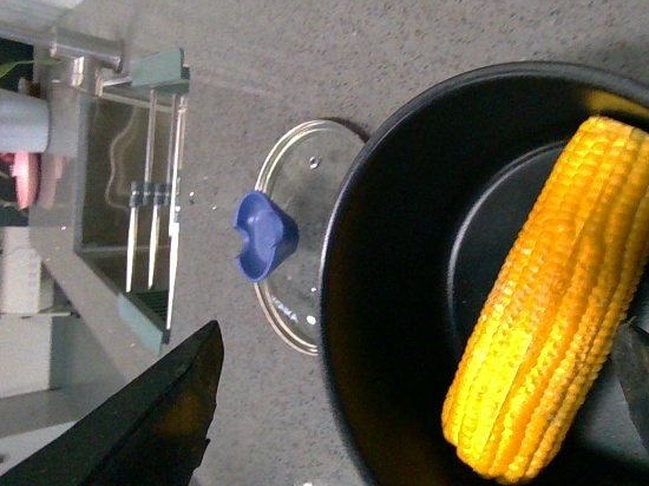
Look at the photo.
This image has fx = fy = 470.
fingertip distance (the pot at (x=368, y=294)):
132 mm.
sideways alignment to the corn at (x=557, y=294):
Right by 62 mm.
